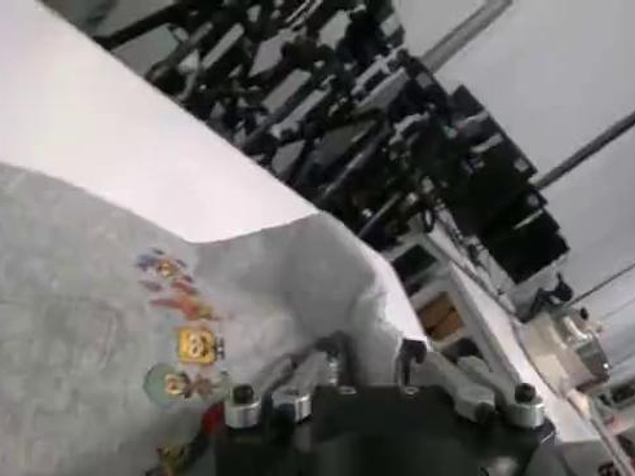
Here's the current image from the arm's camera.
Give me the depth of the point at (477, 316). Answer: around 1.22m
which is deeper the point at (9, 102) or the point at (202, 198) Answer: the point at (202, 198)
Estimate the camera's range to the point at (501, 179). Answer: around 1.55m
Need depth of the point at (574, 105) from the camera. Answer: around 2.11m
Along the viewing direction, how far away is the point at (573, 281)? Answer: around 3.50m
